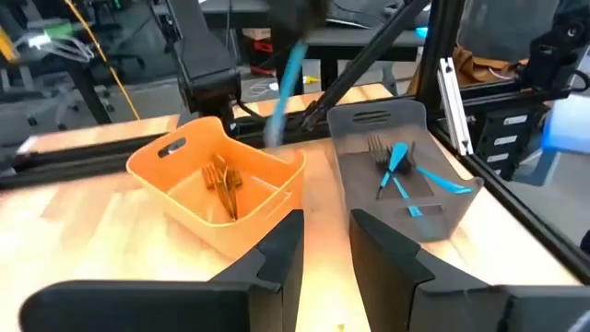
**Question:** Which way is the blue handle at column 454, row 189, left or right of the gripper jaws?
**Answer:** right

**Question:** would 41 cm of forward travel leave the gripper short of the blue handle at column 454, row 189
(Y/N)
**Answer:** N

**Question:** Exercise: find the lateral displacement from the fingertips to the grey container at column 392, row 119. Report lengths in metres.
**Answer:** 0.129 m right

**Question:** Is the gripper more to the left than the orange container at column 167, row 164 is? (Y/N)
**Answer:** N

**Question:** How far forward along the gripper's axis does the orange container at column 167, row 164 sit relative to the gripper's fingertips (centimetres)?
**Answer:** 28.9 cm

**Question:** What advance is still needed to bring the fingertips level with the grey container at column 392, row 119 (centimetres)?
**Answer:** 34.6 cm

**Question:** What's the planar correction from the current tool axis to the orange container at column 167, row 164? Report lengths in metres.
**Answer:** 0.191 m left, 0.078 m down

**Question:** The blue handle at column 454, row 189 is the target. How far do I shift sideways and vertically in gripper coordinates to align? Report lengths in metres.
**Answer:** 0.141 m right, 0.062 m down

